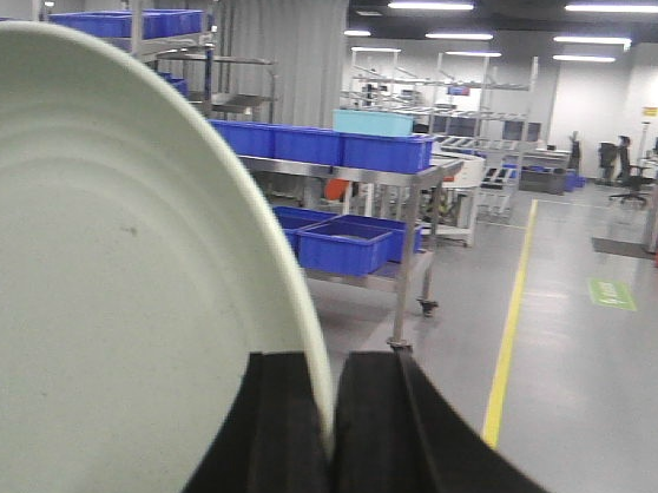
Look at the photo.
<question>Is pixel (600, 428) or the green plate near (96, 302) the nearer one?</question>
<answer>Looks like the green plate near (96, 302).</answer>
